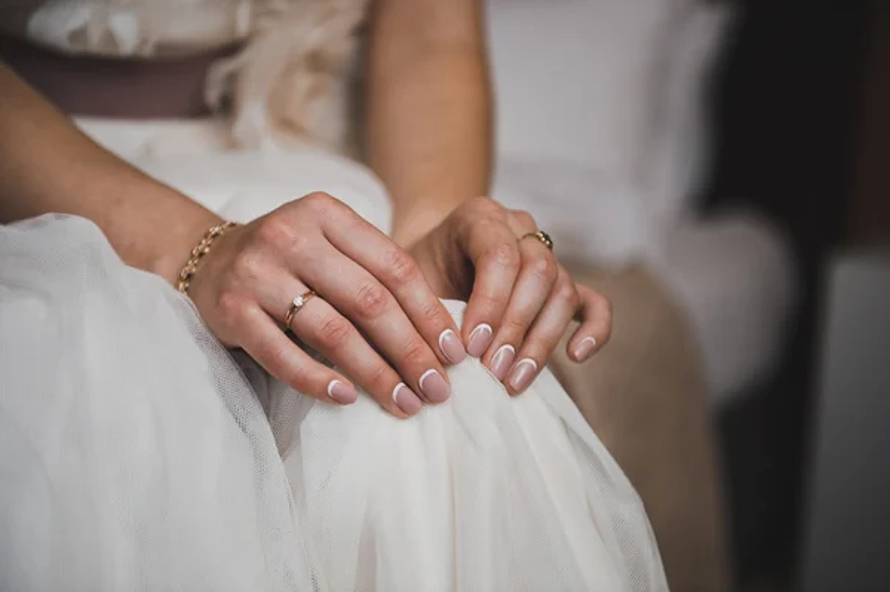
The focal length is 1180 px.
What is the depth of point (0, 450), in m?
0.63
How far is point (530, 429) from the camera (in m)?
0.72
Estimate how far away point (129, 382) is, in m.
0.68
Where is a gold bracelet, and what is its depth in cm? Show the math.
Pixel: (200, 254)
Edges: (177, 288), (223, 223)
Size in the image = sqrt((223 - 177)^2 + (288 - 223)^2) = 80 px
Actual size: about 5.2 cm
Depth = focal length * actual size / size in the image = 1180 * 5.2 / 80 = 76.7 cm
